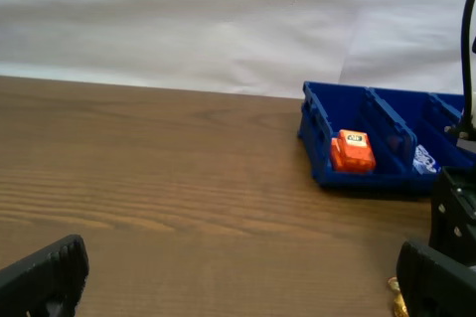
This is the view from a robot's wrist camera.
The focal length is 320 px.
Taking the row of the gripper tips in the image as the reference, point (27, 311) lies below it.
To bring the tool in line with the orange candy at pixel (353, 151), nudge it right.
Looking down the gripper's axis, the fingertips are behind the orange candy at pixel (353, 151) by 11.1in.
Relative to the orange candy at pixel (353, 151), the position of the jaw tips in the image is lower.
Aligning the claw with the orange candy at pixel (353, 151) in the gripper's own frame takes 4.9in to the right and 4.5in down.
